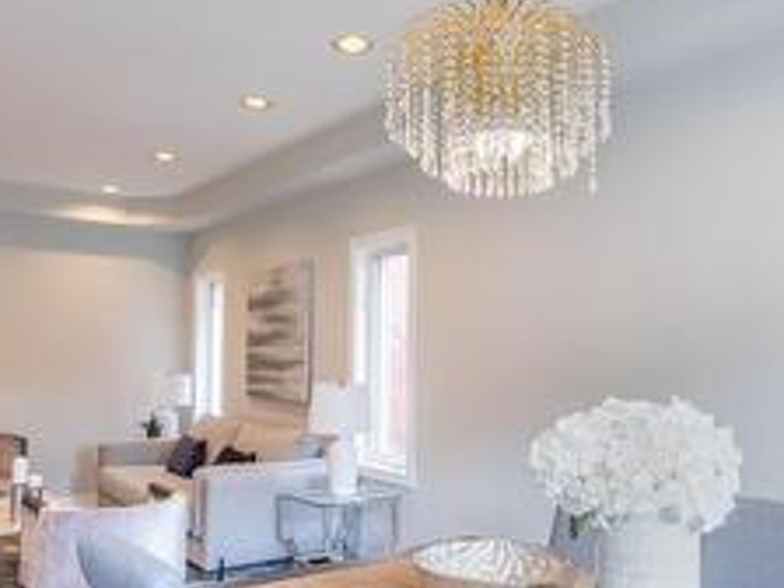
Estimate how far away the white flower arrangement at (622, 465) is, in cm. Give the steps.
Edges: (529, 454), (741, 470)
Physical size ≈ 35.6 cm
Size in the image = √((741 - 529)² + (470 - 454)²) = 213 px
Focal length ≈ 800 px
Depth = focal length × physical size / size in the image = 800 × 35.6 / 213 = 133.7 cm
